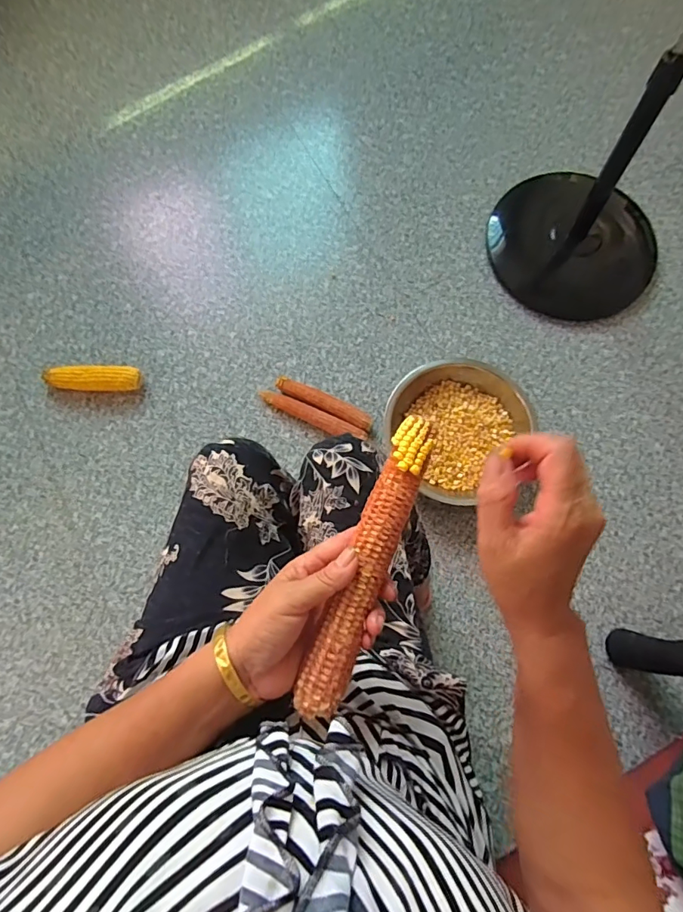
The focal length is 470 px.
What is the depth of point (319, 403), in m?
0.926
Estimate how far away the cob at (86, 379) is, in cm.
94.5
